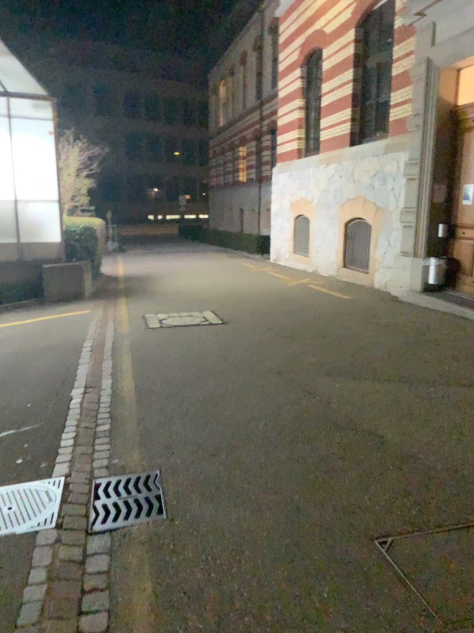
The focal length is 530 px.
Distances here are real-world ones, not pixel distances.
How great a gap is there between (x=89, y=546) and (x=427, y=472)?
1869 mm

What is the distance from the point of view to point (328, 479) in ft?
9.72

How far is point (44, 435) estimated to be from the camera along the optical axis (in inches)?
143

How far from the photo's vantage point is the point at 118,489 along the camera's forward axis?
293 centimetres

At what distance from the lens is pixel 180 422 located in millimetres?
3838

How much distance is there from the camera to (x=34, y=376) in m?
4.88

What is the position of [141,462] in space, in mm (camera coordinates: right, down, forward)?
(-588, 942, 3252)

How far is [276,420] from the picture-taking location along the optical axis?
383cm

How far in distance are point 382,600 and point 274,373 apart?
2984mm

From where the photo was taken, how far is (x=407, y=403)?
4.07 meters

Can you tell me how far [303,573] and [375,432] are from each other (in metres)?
1.53

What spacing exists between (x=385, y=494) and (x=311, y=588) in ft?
2.77

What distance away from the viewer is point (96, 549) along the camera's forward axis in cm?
243

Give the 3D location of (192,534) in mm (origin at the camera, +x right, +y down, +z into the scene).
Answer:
(-206, 1062, 2496)

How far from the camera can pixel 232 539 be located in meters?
2.45

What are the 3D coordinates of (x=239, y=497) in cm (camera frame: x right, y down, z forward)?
(2, 100, 281)
